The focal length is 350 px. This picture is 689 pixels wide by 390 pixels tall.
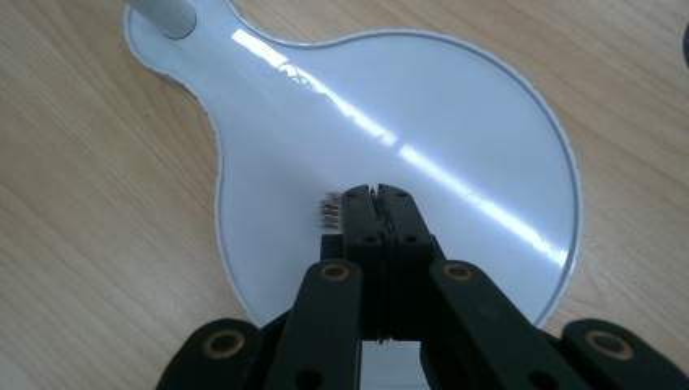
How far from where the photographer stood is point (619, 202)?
164 millimetres

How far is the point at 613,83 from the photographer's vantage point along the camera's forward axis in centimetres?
16.6

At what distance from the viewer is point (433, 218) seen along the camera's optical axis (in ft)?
0.542

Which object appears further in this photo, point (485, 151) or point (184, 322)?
point (184, 322)

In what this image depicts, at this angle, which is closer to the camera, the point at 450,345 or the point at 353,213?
the point at 450,345

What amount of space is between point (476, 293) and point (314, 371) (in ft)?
0.111

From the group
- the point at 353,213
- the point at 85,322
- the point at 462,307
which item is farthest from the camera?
the point at 85,322

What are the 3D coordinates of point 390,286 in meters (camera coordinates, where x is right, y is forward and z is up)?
(0.011, 0.082, -0.022)

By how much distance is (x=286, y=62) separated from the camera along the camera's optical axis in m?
0.175

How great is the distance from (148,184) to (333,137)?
107 millimetres

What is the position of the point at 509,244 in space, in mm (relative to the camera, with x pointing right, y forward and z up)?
(75, 160, -23)

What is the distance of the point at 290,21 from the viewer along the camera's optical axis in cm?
18.4

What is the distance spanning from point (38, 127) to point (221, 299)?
147mm

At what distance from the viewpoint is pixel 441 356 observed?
0.069 m

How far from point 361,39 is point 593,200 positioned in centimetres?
13.5

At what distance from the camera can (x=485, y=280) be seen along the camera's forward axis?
0.230 ft

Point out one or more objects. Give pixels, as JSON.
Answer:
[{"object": "post", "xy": [163, 15]}]

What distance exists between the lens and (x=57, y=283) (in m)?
0.198
